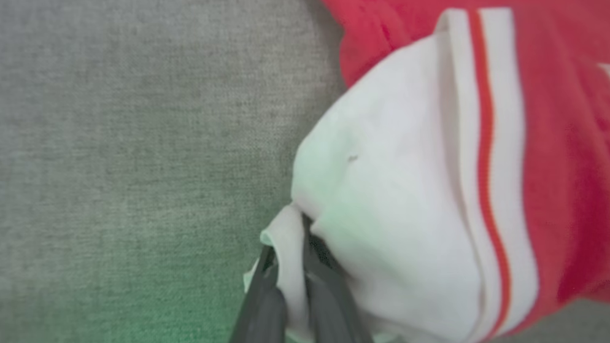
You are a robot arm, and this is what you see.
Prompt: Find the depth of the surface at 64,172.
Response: 0.092 m

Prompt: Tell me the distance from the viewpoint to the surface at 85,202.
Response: 0.092 m

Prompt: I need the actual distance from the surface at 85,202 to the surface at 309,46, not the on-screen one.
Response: 0.090 m

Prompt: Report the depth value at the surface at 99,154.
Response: 0.093 m

